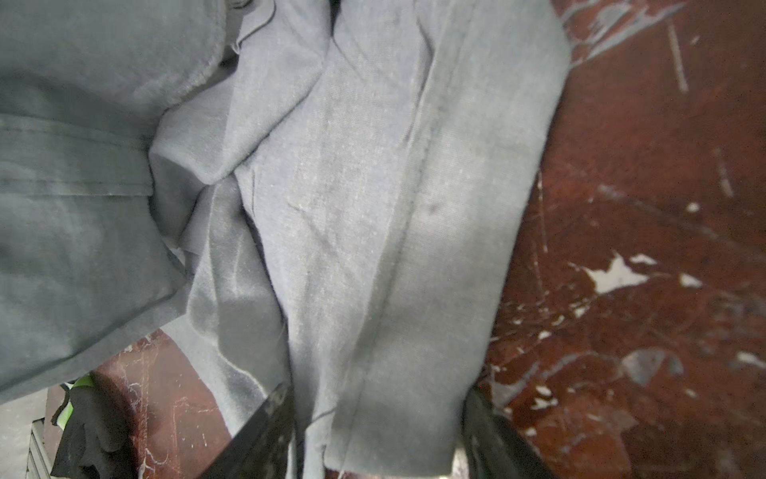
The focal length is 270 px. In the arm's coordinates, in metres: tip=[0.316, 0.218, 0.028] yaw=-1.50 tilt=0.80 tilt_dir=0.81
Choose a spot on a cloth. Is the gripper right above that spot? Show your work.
Cloth: pixel (341, 160)
Going straight down, the gripper lands at: (370, 395)
Error right in the picture ≈ -0.012 m
Error up in the picture ≈ 0.081 m
Picture right, in the arm's axes = (cos(yaw), sin(yaw)) = (cos(-1.50), sin(-1.50)) = (0.071, -0.997)
Picture up, in the arm's axes = (-sin(yaw), cos(yaw)) = (0.997, 0.071)
Move = error right × picture right + error up × picture up = -0.012 × (0.071, -0.997) + 0.081 × (0.997, 0.071) = (0.080, 0.018) m
Target = tip + move = (0.316, 0.218) + (0.080, 0.018) = (0.396, 0.236) m
Distance to move = √(0.080² + 0.018²) = 0.082 m
Lined up (within 0.02 m)? 0.082 ≥ 0.02, so no
